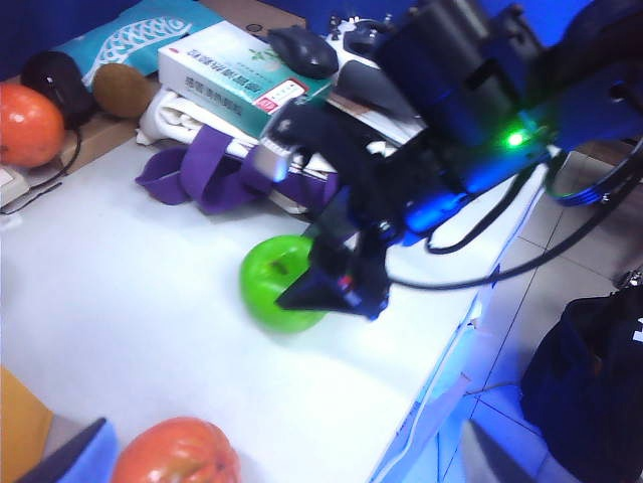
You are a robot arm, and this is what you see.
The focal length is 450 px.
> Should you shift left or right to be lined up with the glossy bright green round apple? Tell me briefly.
To grasp the glossy bright green round apple, the jaws have to slide left.
